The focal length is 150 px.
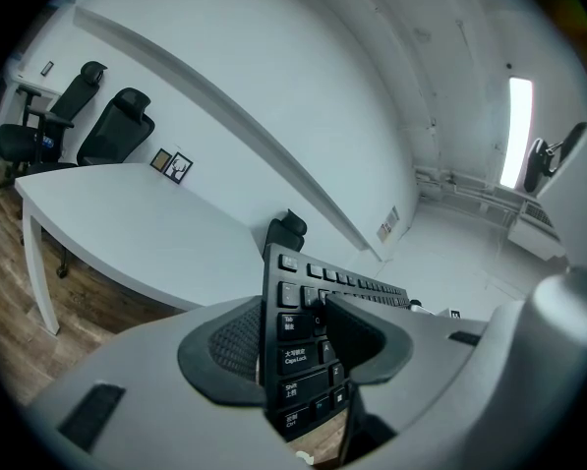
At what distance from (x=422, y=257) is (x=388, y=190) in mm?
1015

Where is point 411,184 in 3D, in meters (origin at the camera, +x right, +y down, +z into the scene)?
(0.931, -0.394, 0.946)

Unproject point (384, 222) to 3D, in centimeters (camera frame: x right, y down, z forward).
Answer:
(71.5, -9.2, 104.7)

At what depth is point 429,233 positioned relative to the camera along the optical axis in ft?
3.79

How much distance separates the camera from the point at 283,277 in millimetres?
107

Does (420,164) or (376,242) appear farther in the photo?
(376,242)

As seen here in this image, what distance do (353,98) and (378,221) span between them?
820 millimetres

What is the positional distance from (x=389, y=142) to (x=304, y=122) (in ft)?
1.97

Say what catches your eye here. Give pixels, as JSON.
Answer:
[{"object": "keyboard", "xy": [301, 353]}]

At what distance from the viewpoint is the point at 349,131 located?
0.64 m

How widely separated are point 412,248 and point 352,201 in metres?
1.03

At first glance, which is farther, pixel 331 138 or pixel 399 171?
pixel 399 171

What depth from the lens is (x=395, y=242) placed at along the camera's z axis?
1.26 meters

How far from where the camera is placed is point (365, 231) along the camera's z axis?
1002 millimetres

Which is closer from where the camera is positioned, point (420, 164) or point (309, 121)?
point (309, 121)

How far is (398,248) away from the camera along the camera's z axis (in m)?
1.28

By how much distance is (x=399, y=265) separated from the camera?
4.496ft

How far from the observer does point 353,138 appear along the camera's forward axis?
0.66m
